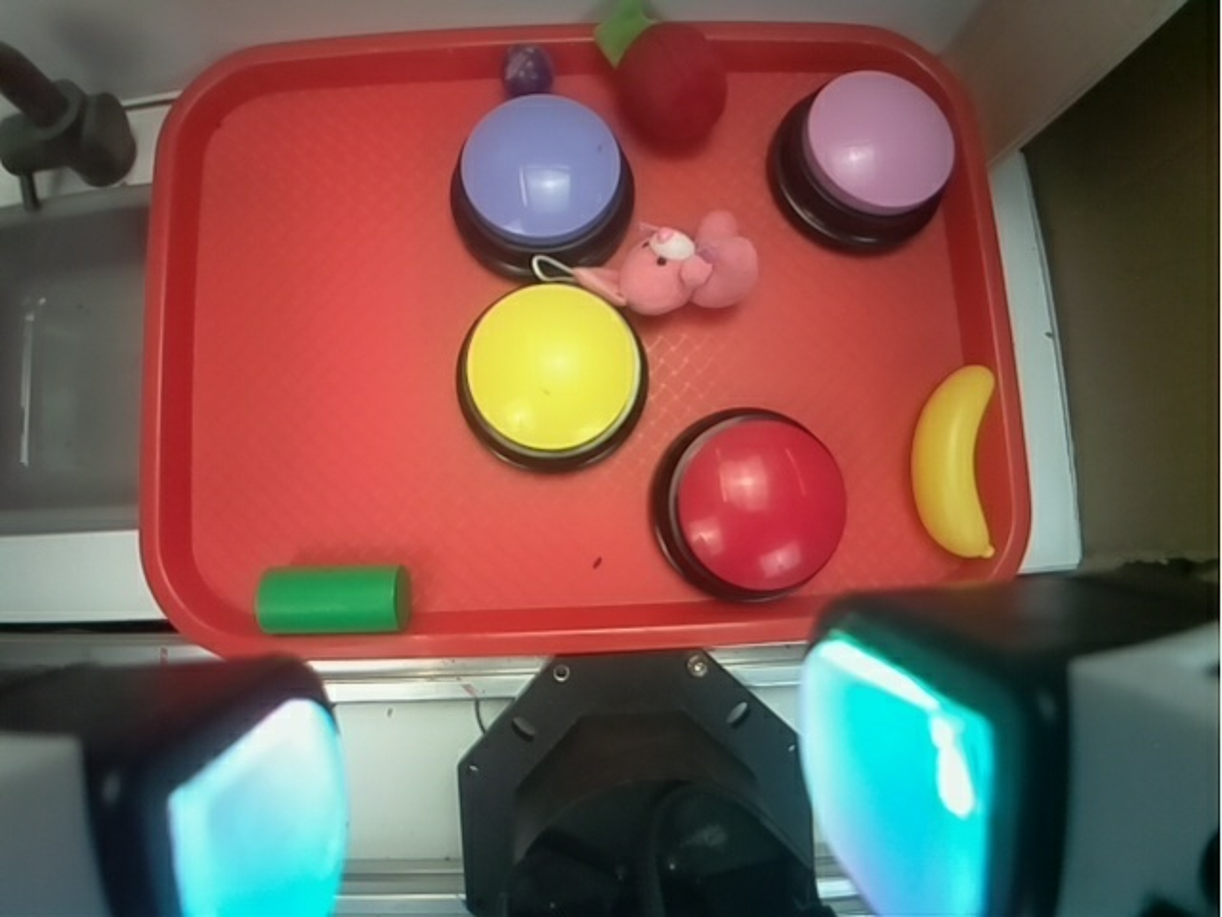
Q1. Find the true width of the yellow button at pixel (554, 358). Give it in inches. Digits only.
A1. 2.9

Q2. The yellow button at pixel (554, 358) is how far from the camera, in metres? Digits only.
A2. 0.259

